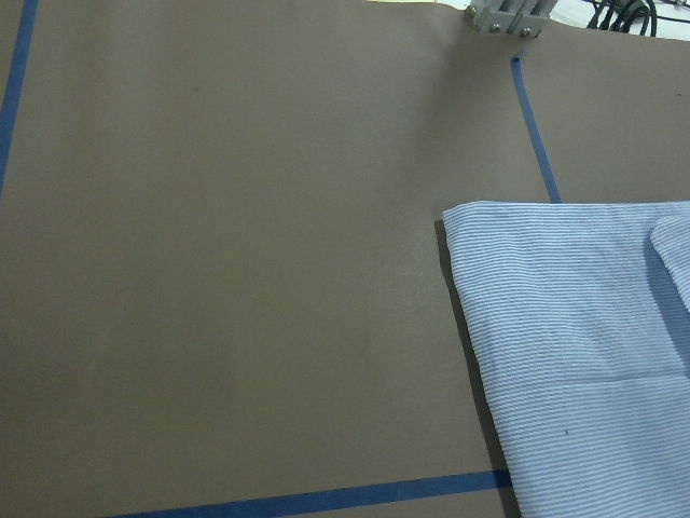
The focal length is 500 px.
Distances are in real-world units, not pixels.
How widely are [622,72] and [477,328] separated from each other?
1.053ft

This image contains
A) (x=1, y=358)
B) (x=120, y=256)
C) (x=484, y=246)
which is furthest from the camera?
(x=484, y=246)

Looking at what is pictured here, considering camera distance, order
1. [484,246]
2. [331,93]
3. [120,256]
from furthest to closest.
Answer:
[331,93], [484,246], [120,256]

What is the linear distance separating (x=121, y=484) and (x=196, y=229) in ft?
0.485

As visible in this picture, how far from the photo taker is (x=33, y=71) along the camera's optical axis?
0.336m

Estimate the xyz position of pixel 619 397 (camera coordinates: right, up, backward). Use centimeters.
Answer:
(17.6, -8.7, -32.2)

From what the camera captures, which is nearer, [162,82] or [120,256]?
[120,256]

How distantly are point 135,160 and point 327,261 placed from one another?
0.141 m

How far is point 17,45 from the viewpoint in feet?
1.123

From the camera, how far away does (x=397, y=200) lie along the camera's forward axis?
35.8 centimetres

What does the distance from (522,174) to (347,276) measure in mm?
173

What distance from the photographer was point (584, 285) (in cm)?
35.4

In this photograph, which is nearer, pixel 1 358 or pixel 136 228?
pixel 1 358

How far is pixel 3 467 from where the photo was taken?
243 mm

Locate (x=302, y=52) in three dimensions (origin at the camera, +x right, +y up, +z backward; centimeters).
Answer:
(-3.4, 16.6, -39.6)

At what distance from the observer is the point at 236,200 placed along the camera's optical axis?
330 mm

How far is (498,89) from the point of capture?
0.427m

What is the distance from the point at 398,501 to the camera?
0.275 metres

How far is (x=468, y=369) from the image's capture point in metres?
0.316

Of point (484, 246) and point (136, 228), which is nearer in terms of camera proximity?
point (136, 228)

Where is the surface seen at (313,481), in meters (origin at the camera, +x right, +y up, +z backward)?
(-0.017, -0.118, -0.270)

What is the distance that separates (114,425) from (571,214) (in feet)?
1.090

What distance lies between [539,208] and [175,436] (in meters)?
0.285
